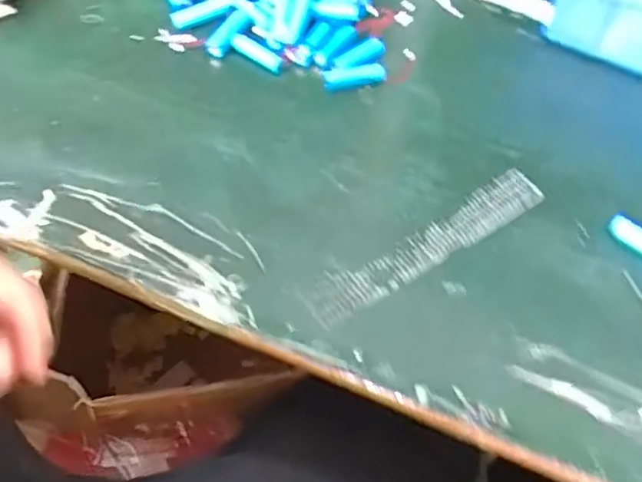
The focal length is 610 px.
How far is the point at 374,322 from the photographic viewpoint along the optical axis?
1.281 feet

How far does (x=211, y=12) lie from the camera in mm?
549

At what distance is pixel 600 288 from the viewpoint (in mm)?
421

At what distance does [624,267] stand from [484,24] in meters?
0.264

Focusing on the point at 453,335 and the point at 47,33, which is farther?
the point at 47,33

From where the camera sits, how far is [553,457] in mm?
350

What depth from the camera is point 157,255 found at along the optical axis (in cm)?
41.2

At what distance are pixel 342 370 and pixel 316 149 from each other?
186 mm

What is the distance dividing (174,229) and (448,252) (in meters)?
0.191

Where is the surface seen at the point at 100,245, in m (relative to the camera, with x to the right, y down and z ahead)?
(-0.149, 0.003, 0.414)

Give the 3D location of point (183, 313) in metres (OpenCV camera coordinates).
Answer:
(-0.089, 0.047, 0.394)

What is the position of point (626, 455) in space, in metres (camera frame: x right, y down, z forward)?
(0.174, 0.122, 0.347)

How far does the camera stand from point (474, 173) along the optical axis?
1.541ft

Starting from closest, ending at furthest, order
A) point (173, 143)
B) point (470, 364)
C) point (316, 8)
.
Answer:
1. point (470, 364)
2. point (173, 143)
3. point (316, 8)

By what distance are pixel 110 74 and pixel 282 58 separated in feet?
0.464

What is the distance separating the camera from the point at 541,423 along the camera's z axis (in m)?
0.354

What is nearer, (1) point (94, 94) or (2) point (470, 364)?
(2) point (470, 364)

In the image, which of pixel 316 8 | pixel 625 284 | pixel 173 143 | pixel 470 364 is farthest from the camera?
pixel 316 8

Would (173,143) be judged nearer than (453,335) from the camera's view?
No

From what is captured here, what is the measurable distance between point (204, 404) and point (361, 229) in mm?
248

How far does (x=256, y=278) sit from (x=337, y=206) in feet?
0.286

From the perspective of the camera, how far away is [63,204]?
0.437m

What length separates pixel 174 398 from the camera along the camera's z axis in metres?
0.549
